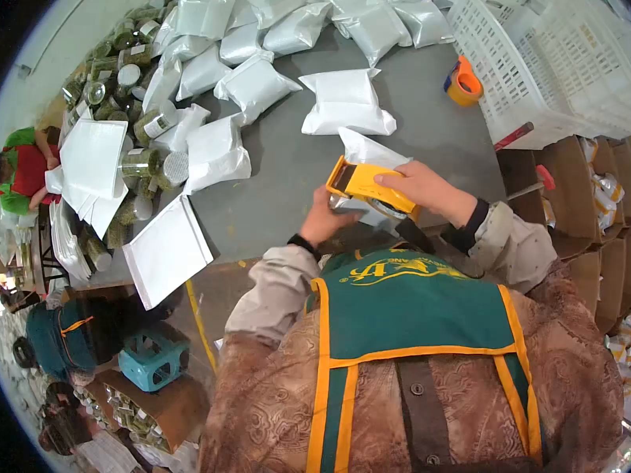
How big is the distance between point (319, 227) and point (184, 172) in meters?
0.408

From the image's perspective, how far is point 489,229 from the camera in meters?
0.260

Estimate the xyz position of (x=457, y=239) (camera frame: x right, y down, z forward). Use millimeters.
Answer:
(247, 5, 372)

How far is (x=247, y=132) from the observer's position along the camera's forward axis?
2.064 ft

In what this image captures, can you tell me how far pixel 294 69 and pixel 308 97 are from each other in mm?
139

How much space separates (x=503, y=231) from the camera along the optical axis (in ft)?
0.820

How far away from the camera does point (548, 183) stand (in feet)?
1.560

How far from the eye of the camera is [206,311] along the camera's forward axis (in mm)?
1340

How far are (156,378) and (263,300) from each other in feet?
4.560

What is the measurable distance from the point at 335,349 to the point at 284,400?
0.211ft

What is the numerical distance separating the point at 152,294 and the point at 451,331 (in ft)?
2.678

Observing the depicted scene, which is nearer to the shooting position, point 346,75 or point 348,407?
point 348,407

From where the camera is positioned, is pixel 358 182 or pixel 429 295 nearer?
pixel 429 295

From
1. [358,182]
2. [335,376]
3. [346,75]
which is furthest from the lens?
[346,75]

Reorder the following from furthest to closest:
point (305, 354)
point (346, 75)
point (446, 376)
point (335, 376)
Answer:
1. point (346, 75)
2. point (305, 354)
3. point (335, 376)
4. point (446, 376)

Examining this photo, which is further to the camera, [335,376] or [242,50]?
[242,50]

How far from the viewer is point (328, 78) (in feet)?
1.670

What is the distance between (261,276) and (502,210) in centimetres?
39.0

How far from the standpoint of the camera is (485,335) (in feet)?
0.504

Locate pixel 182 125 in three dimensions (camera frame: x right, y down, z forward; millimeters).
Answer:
(-391, -315, 568)

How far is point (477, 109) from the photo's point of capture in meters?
0.527

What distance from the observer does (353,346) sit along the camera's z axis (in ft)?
0.626

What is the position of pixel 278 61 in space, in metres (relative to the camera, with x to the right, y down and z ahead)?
(-0.131, -0.542, 0.607)
